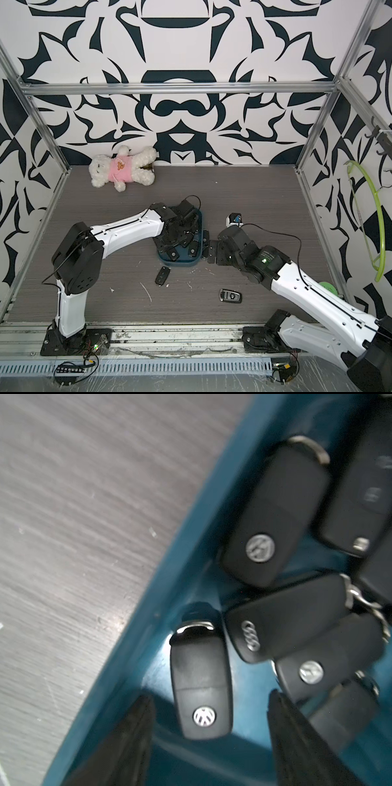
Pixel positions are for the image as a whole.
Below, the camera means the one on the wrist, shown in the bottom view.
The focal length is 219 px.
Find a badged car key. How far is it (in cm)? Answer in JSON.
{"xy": [201, 683], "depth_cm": 11.5}
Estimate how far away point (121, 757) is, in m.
0.067
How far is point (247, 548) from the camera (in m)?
0.099
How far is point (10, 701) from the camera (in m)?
0.138
